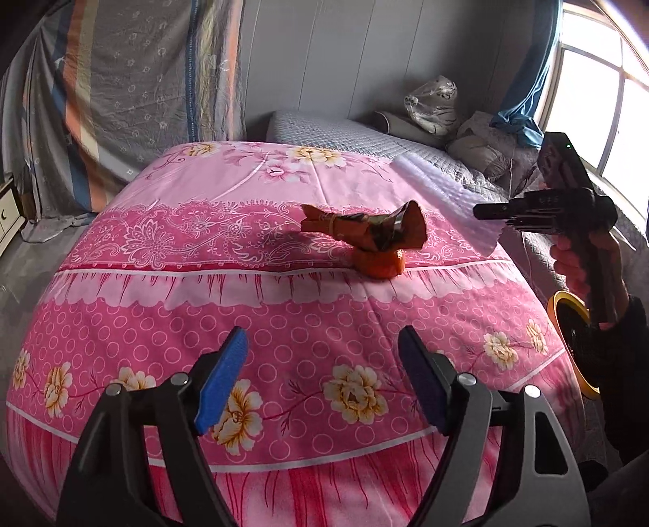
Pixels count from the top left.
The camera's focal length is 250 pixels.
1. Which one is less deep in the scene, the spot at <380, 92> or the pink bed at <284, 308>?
The pink bed at <284, 308>
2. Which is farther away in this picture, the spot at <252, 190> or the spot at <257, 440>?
The spot at <252, 190>
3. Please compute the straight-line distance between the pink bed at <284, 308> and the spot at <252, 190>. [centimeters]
22.2 cm
